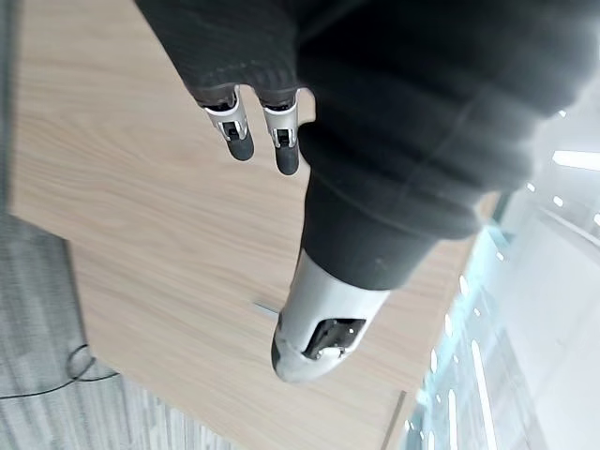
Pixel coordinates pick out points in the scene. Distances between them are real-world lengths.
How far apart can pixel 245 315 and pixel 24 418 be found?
2.409 feet

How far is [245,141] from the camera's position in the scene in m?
0.18

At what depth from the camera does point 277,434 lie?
0.62m

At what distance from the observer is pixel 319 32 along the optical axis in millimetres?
52

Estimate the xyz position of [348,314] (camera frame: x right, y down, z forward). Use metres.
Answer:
(0.011, 0.019, 0.077)

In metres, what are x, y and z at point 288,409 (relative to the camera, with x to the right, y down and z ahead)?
(-0.037, 0.329, 0.578)

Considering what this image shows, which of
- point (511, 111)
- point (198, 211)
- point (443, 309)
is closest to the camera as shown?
point (511, 111)

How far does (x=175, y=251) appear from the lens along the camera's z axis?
556mm

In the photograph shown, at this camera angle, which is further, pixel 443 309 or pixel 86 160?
pixel 86 160

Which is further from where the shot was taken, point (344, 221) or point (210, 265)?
point (210, 265)

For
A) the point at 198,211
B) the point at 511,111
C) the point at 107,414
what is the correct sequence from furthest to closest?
the point at 107,414, the point at 198,211, the point at 511,111

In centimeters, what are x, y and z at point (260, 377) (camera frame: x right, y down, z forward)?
(-9.5, 27.3, 59.1)

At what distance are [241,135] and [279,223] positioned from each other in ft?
0.91

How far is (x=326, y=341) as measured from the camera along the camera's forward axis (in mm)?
83

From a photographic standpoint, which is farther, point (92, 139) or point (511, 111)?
point (92, 139)

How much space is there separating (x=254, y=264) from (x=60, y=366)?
737mm

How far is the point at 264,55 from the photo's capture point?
0.07m

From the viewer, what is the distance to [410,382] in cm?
44.7

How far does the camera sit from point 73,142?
564mm

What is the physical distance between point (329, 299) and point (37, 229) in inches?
34.26

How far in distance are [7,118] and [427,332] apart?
0.85m

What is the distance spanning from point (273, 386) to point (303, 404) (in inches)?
2.64

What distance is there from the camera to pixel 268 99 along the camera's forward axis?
4.91 inches
